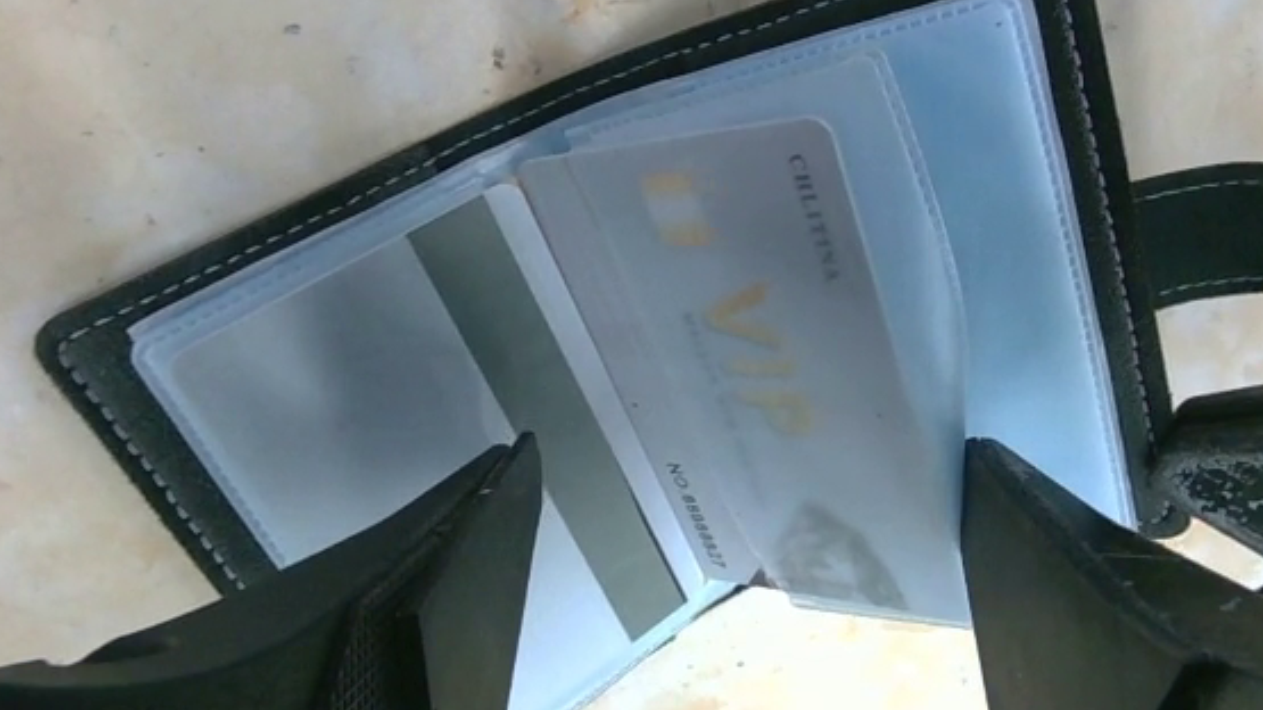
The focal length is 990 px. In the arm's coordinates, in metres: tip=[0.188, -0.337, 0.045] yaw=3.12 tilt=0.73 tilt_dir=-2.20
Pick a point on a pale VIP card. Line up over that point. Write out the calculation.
Pale VIP card: at (704, 235)
Spot straight below the gripper: (730, 453)
Gap right in the picture ≈ -0.006 m
Gap up in the picture ≈ 0.036 m
Picture right, in the arm's axes = (cos(yaw), sin(yaw)) = (cos(3.12), sin(3.12)) = (-1.000, 0.022)
Picture up, in the arm's axes = (-sin(yaw), cos(yaw)) = (-0.022, -1.000)
Move = gap right * picture right + gap up * picture up = -0.006 * (-1.000, 0.022) + 0.036 * (-0.022, -1.000) = (0.005, -0.036) m
Goal = tip + move = (0.188, -0.337) + (0.005, -0.036) = (0.193, -0.373) m
Length of the move = sqrt(0.005^2 + (-0.036)^2) = 0.036 m
Lined up to begin with (within 0.02 m)? 0.036 >= 0.02, so no
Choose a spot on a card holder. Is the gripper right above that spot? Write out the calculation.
Card holder: at (303, 369)
Spot straight below the gripper: (730, 453)
Gap right in the picture ≈ -0.058 m
Gap up in the picture ≈ 0.017 m
Picture right, in the arm's axes = (cos(yaw), sin(yaw)) = (cos(3.12), sin(3.12)) = (-1.000, 0.022)
Picture up, in the arm's axes = (-sin(yaw), cos(yaw)) = (-0.022, -1.000)
Move = gap right * picture right + gap up * picture up = -0.058 * (-1.000, 0.022) + 0.017 * (-0.022, -1.000) = (0.058, -0.018) m
Goal = tip + move = (0.188, -0.337) + (0.058, -0.018) = (0.246, -0.355) m
Length of the move = sqrt(0.058^2 + (-0.018)^2) = 0.061 m
Lined up (within 0.02 m)? 0.061 >= 0.02, so no
